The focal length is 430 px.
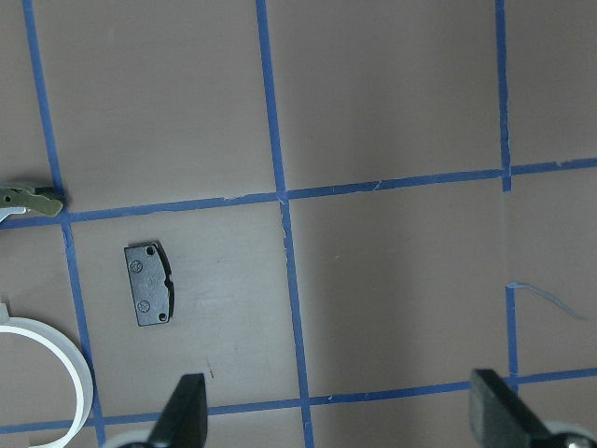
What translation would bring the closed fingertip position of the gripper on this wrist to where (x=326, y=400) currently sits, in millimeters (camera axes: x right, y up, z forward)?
(18, -145, 339)

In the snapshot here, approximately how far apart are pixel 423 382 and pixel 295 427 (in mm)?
158

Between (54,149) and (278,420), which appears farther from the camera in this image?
(278,420)

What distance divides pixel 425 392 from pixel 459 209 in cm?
21.3

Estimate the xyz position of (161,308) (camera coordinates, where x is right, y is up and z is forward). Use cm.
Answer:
(-15.3, -9.1, 47.5)

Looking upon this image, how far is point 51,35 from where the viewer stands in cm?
44.8

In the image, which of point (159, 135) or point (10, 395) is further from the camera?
point (10, 395)

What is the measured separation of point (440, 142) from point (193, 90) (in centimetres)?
26.7

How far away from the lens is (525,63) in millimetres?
451

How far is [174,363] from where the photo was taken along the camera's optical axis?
1.618ft

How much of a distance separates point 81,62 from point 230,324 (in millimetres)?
322

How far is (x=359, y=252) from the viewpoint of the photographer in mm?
477

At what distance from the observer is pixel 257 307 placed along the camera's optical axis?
0.485 meters

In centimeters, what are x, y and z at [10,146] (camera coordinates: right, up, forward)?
(-31.1, 8.5, 46.2)

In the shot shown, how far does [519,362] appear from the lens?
0.493 meters

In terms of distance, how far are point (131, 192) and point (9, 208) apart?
127 millimetres

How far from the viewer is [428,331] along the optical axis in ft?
1.602

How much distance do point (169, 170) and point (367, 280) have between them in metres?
0.248

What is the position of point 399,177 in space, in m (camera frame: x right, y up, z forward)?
(0.106, 0.052, 0.466)

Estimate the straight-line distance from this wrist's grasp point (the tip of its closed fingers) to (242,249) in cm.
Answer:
32.7

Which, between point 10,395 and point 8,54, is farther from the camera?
point 10,395

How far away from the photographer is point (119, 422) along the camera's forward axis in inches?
19.78

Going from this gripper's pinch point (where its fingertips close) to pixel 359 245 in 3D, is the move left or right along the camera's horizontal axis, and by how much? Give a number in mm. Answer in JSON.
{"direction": "right", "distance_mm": 52}

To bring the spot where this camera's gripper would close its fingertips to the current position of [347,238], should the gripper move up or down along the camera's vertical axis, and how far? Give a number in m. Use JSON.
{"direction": "up", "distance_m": 0.043}

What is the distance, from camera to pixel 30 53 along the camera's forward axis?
45.0 centimetres
